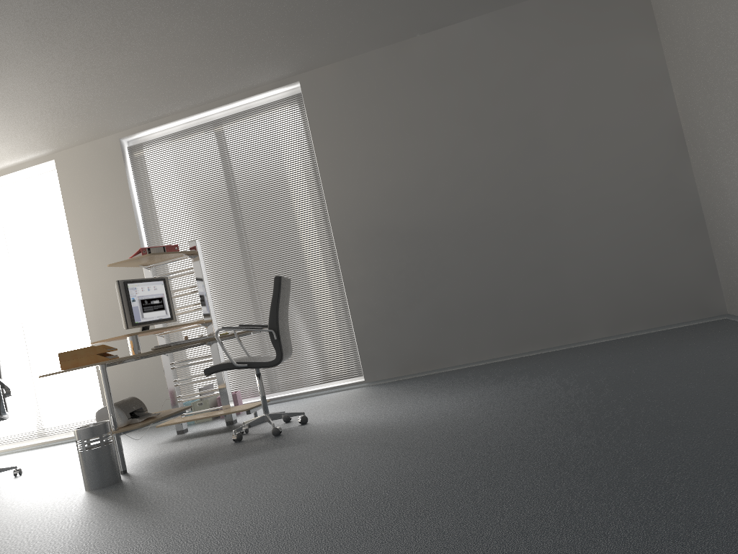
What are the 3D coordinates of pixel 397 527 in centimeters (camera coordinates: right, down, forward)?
(9, 80, 204)

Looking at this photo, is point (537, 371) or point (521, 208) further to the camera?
point (521, 208)

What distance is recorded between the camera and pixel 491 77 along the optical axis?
560 cm

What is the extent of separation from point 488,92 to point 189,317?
358 cm

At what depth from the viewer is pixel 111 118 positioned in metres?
6.11

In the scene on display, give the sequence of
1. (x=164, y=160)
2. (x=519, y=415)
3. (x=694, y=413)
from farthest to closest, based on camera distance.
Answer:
(x=164, y=160) > (x=519, y=415) > (x=694, y=413)

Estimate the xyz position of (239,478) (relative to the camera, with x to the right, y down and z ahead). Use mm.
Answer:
(-655, 1019, 3234)

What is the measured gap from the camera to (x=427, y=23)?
5.53 metres

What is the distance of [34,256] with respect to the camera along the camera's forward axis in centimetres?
700

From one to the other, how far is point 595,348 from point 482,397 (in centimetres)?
152

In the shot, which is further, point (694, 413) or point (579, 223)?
point (579, 223)

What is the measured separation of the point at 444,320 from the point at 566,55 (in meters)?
2.50

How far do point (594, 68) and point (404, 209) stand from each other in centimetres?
199

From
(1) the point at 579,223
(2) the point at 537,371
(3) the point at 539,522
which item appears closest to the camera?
(3) the point at 539,522

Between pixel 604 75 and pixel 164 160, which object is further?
pixel 164 160

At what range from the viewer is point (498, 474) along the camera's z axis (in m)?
2.36

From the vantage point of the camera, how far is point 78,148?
21.8 feet

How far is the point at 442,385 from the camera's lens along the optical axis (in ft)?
16.0

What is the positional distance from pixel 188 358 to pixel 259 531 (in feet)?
14.3

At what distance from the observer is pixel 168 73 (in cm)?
538

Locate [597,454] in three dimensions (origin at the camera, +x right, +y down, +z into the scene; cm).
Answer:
(83, 65, 233)

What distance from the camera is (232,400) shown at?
5.36m

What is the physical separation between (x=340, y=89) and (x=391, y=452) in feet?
12.7
